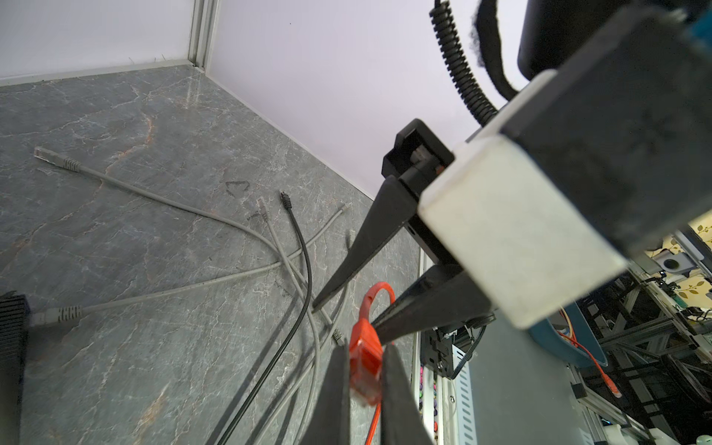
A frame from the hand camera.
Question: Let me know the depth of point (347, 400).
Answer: The depth is 70mm.

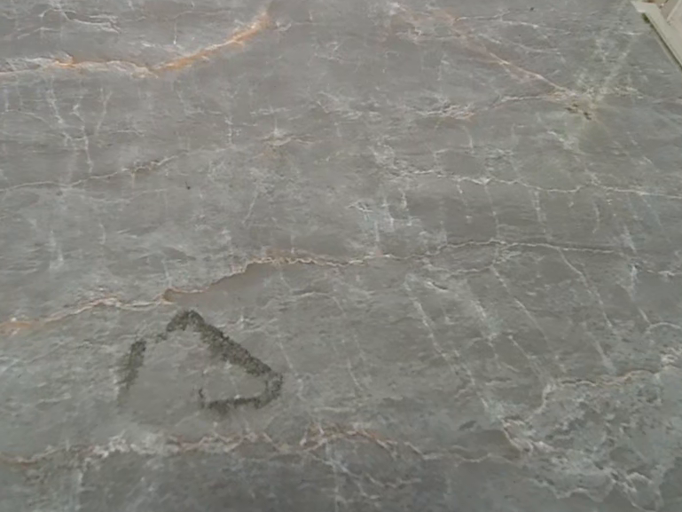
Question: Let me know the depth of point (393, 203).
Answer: The depth is 239mm.

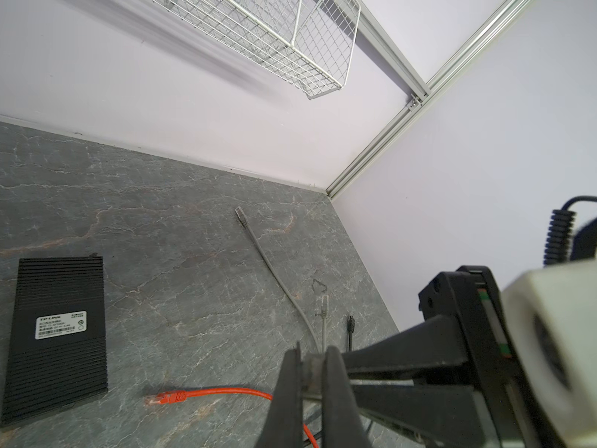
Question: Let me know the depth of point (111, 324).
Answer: The depth is 302mm.

